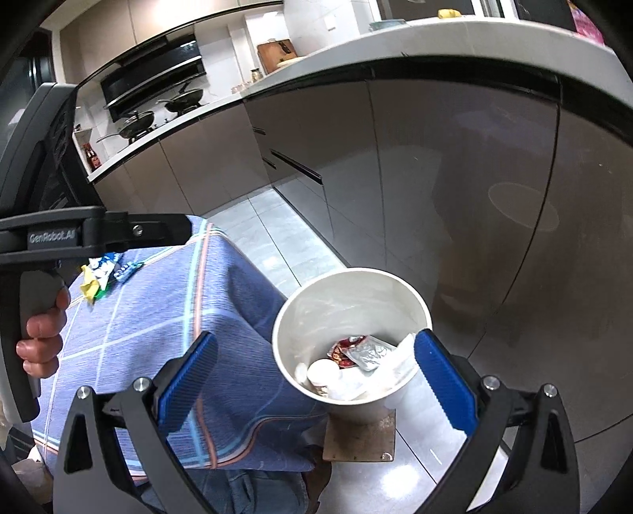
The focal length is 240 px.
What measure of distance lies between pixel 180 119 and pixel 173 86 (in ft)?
1.868

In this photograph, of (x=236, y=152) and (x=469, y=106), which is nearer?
(x=469, y=106)

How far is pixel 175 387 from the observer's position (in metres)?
0.065

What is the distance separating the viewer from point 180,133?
4.151ft

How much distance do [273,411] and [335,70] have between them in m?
0.651

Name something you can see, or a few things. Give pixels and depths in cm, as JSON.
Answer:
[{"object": "brown square board", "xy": [360, 439], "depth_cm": 36.6}]

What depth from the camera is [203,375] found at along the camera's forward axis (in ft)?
0.289

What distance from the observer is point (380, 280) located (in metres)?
0.337

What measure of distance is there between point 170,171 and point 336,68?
57.84 inches

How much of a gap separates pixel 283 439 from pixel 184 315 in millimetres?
307

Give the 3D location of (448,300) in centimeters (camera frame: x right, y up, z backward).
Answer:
(26.8, -7.4, -45.0)

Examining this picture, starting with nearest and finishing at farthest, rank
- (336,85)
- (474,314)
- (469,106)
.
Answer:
(469,106) → (474,314) → (336,85)

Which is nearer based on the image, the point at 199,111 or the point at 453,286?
the point at 453,286

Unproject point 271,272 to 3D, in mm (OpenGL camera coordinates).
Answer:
(-221, -37, -1121)

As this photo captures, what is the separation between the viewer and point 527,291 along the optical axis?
24.4 centimetres

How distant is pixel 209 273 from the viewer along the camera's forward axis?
0.861ft

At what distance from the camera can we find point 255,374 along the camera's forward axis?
257 mm

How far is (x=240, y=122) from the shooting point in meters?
1.409
